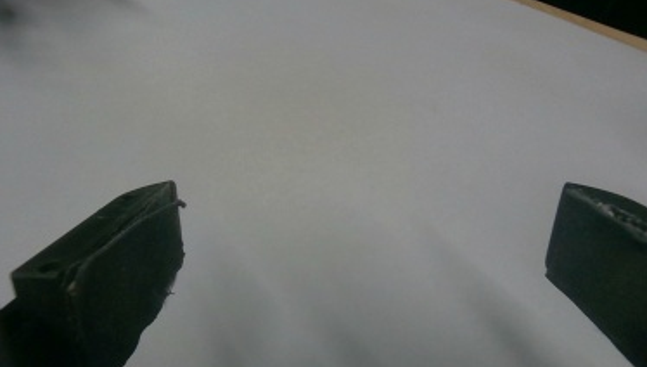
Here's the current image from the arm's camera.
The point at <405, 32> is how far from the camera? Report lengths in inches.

Depth: 13.0 inches.

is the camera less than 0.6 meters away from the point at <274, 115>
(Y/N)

Y

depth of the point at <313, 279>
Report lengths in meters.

I'd estimate 0.156 meters.

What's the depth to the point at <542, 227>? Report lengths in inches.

7.3 inches.

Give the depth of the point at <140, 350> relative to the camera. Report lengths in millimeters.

Maybe 132 millimeters.

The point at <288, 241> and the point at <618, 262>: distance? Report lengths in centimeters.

Around 12.1 centimeters, point to point.

